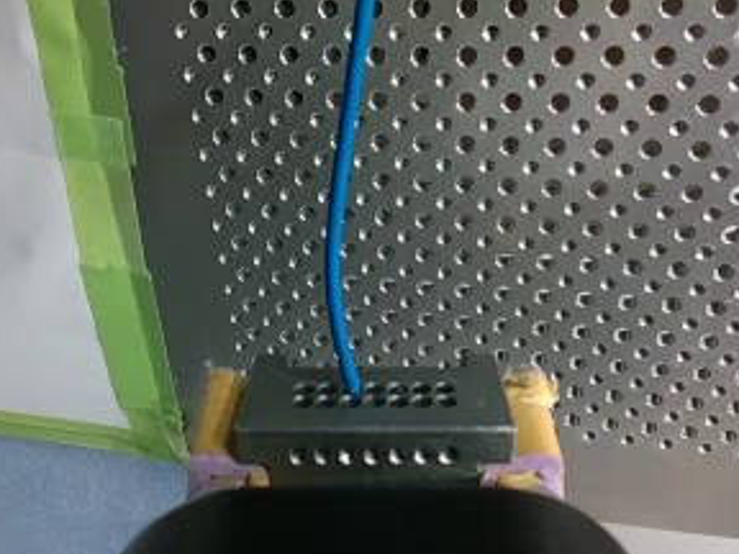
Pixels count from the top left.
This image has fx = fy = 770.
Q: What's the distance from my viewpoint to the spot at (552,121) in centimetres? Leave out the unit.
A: 34.0
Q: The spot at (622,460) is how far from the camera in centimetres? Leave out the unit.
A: 43.4
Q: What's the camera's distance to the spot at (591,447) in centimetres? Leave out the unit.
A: 43.4
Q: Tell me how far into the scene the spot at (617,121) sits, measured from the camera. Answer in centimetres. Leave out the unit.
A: 33.4
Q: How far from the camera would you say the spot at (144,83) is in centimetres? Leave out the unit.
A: 37.1
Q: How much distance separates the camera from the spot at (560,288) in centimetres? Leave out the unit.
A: 38.5
